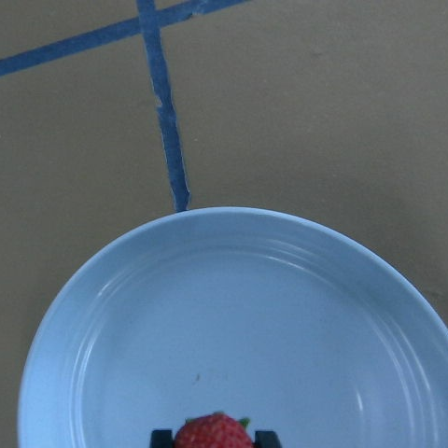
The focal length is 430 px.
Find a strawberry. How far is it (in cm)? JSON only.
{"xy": [217, 429], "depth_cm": 13.9}
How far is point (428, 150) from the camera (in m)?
0.200
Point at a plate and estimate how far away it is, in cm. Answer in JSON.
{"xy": [252, 313], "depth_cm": 20.8}
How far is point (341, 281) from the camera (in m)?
0.195
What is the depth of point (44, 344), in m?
0.211
